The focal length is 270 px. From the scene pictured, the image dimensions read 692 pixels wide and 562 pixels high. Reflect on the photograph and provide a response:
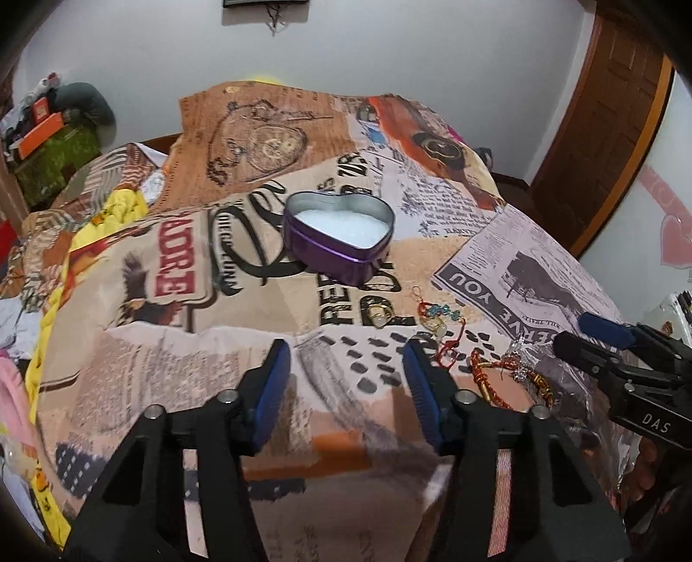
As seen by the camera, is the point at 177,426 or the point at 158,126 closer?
the point at 177,426

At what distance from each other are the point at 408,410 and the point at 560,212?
2.130 m

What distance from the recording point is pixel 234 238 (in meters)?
0.244

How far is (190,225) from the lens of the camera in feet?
0.755

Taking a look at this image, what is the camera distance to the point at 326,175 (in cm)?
31.9

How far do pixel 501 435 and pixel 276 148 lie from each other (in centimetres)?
56.6

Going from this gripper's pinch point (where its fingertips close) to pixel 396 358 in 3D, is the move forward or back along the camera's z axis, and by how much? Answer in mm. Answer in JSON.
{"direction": "forward", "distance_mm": 32}

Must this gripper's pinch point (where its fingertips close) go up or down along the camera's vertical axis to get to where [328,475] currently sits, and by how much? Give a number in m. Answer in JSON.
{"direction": "down", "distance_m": 0.064}

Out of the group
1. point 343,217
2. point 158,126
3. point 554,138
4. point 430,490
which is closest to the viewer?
point 430,490

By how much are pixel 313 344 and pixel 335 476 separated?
8.5 centimetres

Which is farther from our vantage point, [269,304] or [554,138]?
[554,138]

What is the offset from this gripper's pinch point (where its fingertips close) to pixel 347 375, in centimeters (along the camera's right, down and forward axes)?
(0.1, 2.2, 1.8)

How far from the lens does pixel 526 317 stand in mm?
205

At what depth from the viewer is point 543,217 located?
163.5cm

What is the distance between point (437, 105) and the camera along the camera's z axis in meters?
1.285

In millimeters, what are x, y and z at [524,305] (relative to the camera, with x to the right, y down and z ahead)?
(174, 27, 218)

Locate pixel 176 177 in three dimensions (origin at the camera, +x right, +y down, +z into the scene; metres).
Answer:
(-0.355, -0.209, 0.443)

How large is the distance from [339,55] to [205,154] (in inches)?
41.06

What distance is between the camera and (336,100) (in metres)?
0.681

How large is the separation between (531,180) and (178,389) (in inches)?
96.70

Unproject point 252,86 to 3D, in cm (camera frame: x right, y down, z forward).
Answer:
(-24.8, -50.2, 53.2)

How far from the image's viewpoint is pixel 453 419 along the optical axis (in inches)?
2.75

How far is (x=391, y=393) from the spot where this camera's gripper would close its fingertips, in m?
0.041

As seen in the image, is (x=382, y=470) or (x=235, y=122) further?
(x=235, y=122)

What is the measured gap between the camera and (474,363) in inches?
6.27

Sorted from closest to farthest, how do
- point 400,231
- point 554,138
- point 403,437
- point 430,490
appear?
point 430,490, point 403,437, point 400,231, point 554,138

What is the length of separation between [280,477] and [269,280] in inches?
6.36
